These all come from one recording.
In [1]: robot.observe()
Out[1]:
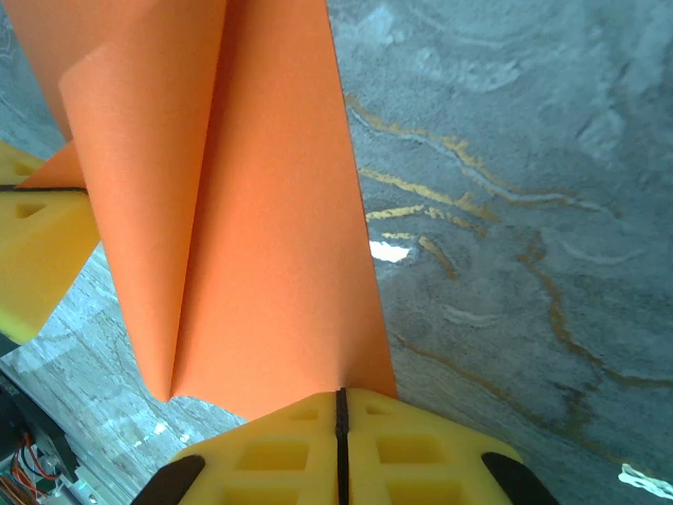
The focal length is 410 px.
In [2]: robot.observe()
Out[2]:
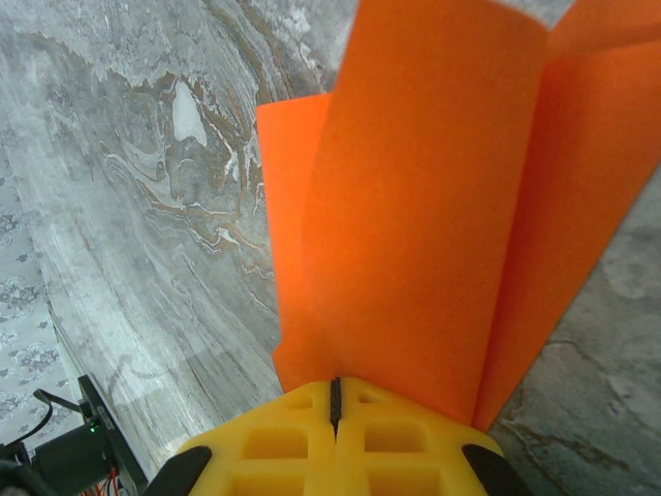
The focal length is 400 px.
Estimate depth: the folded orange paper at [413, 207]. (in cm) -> ~6.5 cm
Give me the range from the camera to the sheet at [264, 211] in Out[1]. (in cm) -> ~8.3 cm
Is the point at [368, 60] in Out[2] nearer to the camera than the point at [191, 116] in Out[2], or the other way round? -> the point at [368, 60] in Out[2]
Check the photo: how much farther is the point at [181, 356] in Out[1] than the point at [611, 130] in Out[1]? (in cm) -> ~8.8 cm
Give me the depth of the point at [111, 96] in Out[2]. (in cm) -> ~16.5 cm
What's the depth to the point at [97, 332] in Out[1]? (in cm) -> ~18.3 cm
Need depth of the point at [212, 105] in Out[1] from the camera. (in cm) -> ~7.8 cm
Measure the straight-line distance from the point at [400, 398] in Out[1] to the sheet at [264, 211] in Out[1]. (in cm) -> ~4.7 cm
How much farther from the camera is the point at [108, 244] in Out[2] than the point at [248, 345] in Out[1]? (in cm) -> 12.3 cm
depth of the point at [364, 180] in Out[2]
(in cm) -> ~7.1 cm
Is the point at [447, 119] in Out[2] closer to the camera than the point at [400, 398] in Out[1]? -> yes
